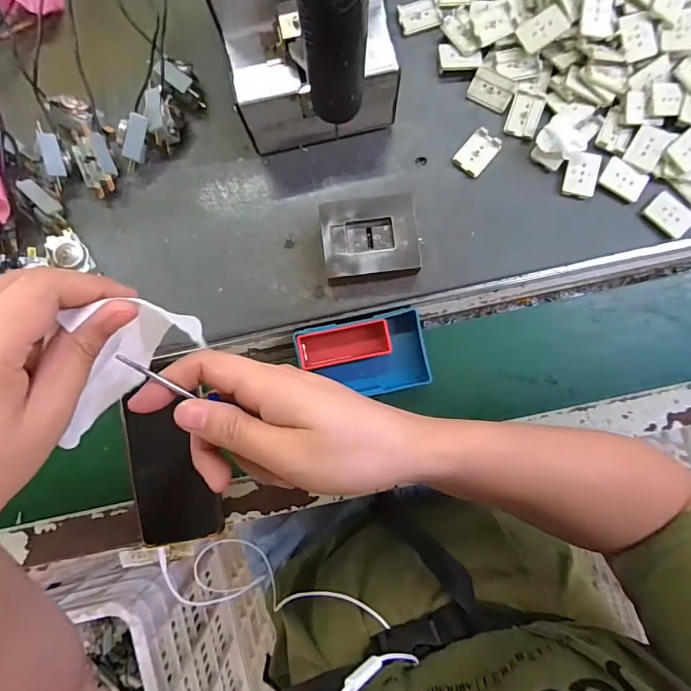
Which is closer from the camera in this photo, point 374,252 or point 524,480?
point 524,480

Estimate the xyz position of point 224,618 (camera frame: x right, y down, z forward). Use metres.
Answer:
(-0.216, 0.488, 0.809)

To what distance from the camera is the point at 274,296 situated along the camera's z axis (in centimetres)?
40.5

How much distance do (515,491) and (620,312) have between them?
26.1 cm

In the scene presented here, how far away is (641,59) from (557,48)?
2.79 inches

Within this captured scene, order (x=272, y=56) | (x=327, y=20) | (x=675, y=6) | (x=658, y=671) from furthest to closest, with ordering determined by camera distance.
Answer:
(x=675, y=6) > (x=272, y=56) > (x=658, y=671) > (x=327, y=20)

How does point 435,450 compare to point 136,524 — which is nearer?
point 435,450

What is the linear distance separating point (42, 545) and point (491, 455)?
417 millimetres

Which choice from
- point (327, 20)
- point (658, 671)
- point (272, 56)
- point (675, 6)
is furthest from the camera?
point (675, 6)

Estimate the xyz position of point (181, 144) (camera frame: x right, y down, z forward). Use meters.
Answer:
(-0.151, -0.185, 0.416)

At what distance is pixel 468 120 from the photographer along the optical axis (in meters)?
0.405

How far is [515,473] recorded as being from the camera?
256 mm

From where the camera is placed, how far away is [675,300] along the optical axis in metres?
0.426

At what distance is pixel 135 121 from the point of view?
383mm

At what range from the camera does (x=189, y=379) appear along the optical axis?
0.743 feet

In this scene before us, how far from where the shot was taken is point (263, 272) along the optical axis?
1.336 feet

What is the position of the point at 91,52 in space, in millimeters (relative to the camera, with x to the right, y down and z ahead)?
(-228, -264, 407)

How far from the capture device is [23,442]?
0.597 feet

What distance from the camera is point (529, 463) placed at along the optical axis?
26.3 cm

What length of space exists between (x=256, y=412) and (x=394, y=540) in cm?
27.0

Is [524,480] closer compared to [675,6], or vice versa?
[524,480]

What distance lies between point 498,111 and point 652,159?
0.138 meters

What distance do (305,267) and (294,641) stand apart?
367 mm
